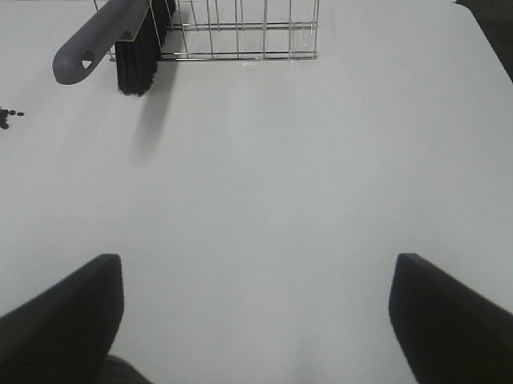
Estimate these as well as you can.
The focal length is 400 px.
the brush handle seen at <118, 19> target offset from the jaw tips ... 5.6in to the left / 3.0in up / 14.7in forward
